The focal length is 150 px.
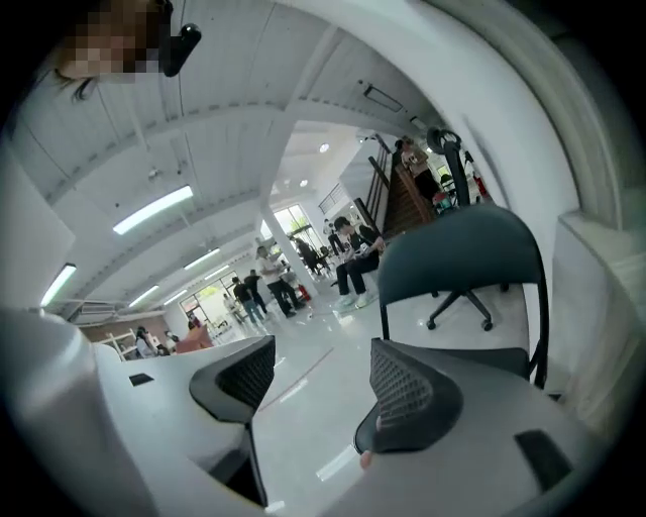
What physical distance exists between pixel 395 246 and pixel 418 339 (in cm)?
88.1

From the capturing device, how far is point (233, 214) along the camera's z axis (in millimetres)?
3274

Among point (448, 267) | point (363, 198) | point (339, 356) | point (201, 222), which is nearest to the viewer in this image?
point (448, 267)

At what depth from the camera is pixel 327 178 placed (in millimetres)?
4169

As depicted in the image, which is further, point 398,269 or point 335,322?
point 335,322

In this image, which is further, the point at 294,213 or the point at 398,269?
the point at 294,213

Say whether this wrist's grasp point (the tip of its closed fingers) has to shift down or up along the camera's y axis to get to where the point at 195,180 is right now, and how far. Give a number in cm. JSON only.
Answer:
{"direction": "up", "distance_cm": 141.2}

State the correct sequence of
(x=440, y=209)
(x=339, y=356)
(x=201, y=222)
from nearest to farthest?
1. (x=339, y=356)
2. (x=440, y=209)
3. (x=201, y=222)

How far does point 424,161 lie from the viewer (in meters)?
2.555

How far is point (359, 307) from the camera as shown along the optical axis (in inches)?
73.83

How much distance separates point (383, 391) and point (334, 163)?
508.0cm

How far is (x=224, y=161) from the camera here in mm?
1946

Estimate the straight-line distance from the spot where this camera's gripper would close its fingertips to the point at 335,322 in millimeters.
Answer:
1933

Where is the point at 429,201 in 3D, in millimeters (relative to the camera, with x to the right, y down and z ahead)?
(2226, -1304, 2695)

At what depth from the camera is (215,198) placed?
2.596m

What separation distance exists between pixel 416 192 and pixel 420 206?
30.0 cm

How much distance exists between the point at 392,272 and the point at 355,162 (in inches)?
189.43

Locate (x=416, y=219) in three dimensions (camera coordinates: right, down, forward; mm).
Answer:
(2054, -971, 2999)

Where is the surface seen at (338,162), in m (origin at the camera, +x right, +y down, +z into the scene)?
(0.456, -3.026, 4.046)

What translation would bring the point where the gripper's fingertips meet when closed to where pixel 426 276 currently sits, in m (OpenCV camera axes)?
(0.275, -0.020, 0.246)

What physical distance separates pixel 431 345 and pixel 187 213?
4.038 metres

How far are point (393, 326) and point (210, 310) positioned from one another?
4.526 meters

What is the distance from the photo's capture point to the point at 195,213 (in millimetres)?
2505

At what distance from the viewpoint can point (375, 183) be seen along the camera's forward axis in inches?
163.58

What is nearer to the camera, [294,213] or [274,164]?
[274,164]

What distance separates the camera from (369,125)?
266.3 cm

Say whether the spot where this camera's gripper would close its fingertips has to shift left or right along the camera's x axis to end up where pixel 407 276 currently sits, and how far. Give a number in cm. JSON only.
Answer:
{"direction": "right", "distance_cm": 24.3}
